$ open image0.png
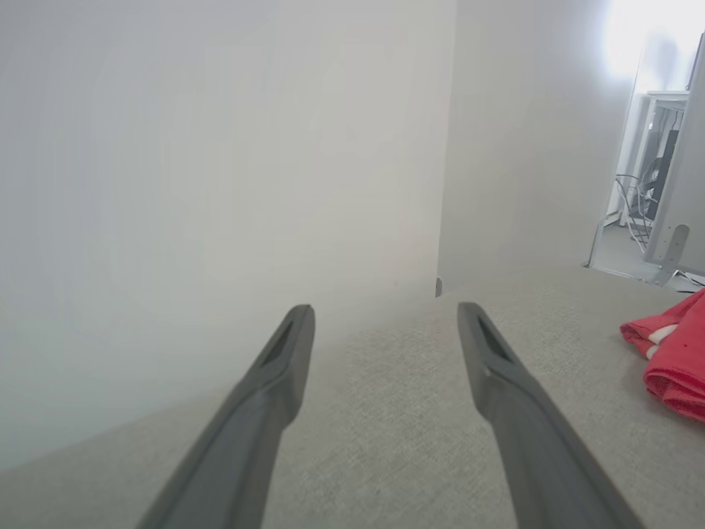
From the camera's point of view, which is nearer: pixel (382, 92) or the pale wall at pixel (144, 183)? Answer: The pale wall at pixel (144, 183)
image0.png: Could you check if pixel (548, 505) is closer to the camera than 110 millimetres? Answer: Yes
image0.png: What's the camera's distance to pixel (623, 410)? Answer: 217 millimetres
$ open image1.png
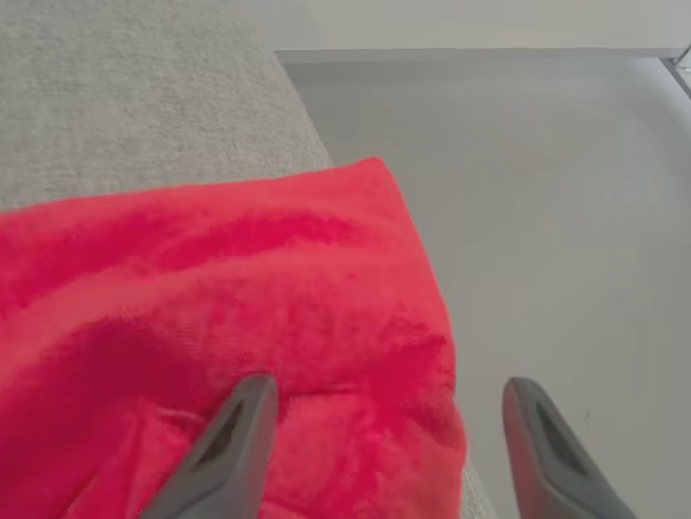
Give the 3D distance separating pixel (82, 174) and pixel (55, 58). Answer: 63 millimetres
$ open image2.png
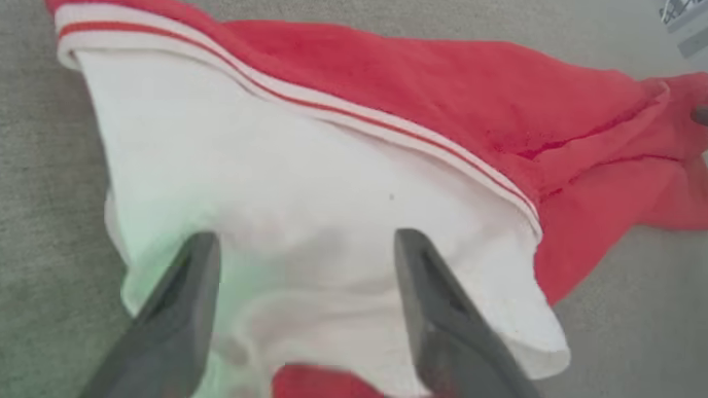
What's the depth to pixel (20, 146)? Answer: 141 millimetres
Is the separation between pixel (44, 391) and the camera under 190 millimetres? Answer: Yes
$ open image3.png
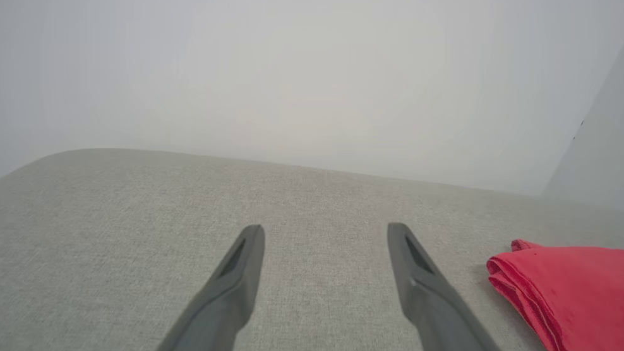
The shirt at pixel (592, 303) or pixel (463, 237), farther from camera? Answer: Pixel (463, 237)
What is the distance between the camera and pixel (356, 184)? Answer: 448 millimetres
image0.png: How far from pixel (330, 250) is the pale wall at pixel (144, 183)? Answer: 215 millimetres
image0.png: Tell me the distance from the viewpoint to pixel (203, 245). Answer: 380 millimetres
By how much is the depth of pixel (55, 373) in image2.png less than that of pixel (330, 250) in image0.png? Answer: 346 millimetres
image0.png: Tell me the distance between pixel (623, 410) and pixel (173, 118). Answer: 419 millimetres
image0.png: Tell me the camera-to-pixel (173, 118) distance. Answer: 330 millimetres
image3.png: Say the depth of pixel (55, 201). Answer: 346 millimetres
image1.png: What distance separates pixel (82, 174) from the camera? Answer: 201 millimetres
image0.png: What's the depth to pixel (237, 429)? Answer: 69 millimetres
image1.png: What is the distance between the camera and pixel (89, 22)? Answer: 247 millimetres
